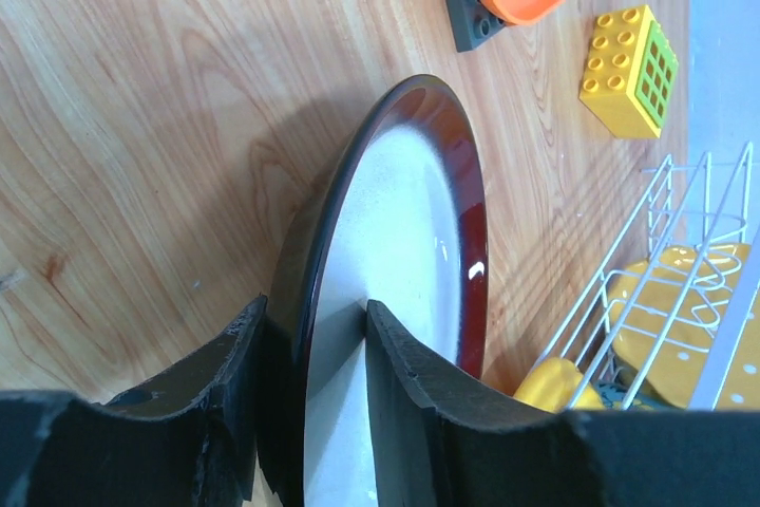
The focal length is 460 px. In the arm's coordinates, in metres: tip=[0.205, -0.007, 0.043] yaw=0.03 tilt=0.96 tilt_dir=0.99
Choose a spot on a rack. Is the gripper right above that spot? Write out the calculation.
Rack: pixel (596, 324)
Where the gripper would land: (316, 311)
Offset right in the image: about 0.374 m
Offset up in the image: about -0.085 m
Image right, in the arm's axes = (cos(yaw), sin(yaw)) = (cos(0.03), sin(0.03)) = (1.000, 0.030)
Image up, in the arm's axes = (-sin(yaw), cos(yaw)) = (-0.030, 1.000)
Move = offset right * image right + offset up * image up = 0.374 * (1.000, 0.030) + (-0.085) * (-0.030, 1.000) = (0.377, -0.074) m
Target = tip + move = (0.205, -0.007) + (0.377, -0.074) = (0.582, -0.081) m
Length of the move = sqrt(0.377^2 + (-0.074)^2) = 0.384 m
Lined up (within 0.02 m)? 0.384 >= 0.02, so no
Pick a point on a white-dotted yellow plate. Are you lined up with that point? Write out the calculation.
White-dotted yellow plate: pixel (675, 372)
Where the gripper would land: (316, 311)
Offset right in the image: about 0.338 m
Offset up in the image: about -0.100 m
Image right, in the arm's axes = (cos(yaw), sin(yaw)) = (cos(0.03), sin(0.03)) = (1.000, 0.030)
Image up, in the arm's axes = (-sin(yaw), cos(yaw)) = (-0.030, 1.000)
Move = offset right * image right + offset up * image up = 0.338 * (1.000, 0.030) + (-0.100) * (-0.030, 1.000) = (0.341, -0.090) m
Target = tip + move = (0.205, -0.007) + (0.341, -0.090) = (0.546, -0.097) m
Length of the move = sqrt(0.341^2 + (-0.090)^2) = 0.353 m
Lined up (within 0.02 m)? 0.353 >= 0.02, so no
